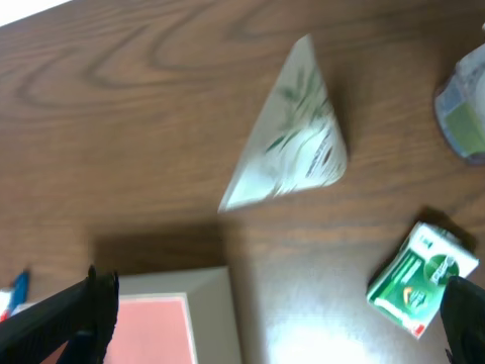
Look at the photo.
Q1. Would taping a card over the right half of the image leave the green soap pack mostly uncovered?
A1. no

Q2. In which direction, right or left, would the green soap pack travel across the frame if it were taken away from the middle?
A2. right

